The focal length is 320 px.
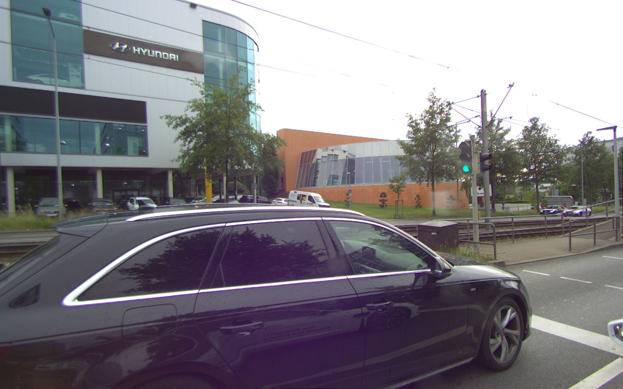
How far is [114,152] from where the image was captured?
97.0ft

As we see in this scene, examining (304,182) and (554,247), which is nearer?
(554,247)

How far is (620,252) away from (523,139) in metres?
48.7

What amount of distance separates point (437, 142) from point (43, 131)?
3720 cm

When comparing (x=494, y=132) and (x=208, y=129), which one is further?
(x=494, y=132)

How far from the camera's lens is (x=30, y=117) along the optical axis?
26420mm

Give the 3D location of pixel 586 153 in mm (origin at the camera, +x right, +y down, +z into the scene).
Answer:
(48802, -7497, 57147)

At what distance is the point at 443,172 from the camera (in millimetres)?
35664

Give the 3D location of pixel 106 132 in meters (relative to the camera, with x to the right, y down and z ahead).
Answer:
(-19.01, -5.68, 29.23)

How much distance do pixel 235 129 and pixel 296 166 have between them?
38.5 metres

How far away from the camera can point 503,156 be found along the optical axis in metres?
41.7

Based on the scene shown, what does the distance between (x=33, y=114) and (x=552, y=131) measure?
62429mm

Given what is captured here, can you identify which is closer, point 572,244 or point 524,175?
point 572,244

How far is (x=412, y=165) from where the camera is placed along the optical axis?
117 ft

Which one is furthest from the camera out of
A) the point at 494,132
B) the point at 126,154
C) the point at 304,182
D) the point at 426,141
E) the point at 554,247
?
the point at 304,182

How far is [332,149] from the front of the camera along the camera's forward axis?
190 feet

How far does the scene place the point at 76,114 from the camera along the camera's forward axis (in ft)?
91.7

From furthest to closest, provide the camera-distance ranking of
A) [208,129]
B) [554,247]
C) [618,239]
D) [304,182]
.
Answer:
[304,182] → [208,129] → [618,239] → [554,247]

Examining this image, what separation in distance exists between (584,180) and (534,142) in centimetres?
2200

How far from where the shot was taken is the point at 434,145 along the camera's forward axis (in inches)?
1474

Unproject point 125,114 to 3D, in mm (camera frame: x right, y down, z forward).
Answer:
(-17630, -7426, 29916)

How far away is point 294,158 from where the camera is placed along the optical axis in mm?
64464

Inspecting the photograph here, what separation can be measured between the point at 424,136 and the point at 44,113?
35437 mm
